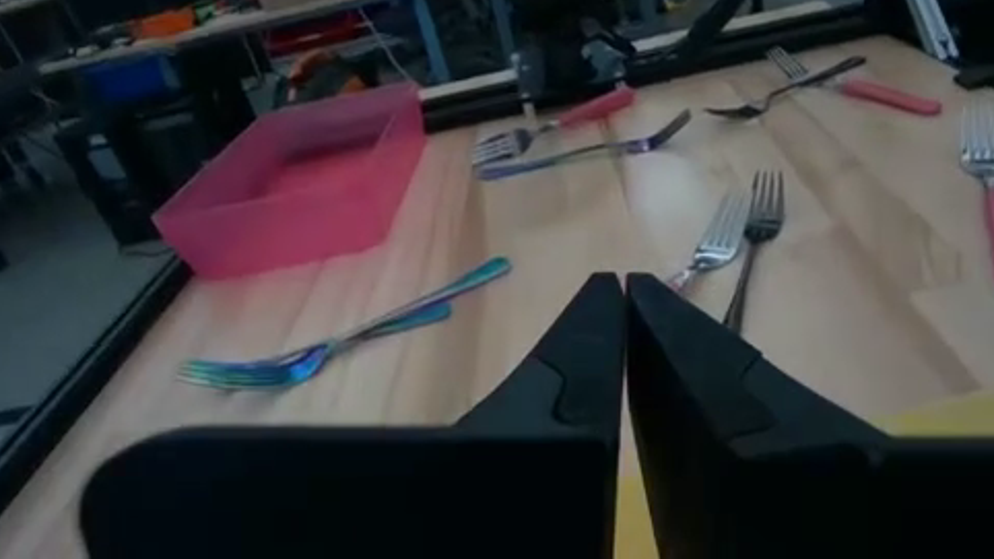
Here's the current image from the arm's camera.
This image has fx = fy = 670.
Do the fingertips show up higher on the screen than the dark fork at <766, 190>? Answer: No.
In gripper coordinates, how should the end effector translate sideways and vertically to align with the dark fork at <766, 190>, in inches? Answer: Right: 5.1 inches, down: 4.4 inches.
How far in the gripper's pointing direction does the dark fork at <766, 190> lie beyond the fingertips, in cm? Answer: Approximately 37.0 centimeters.
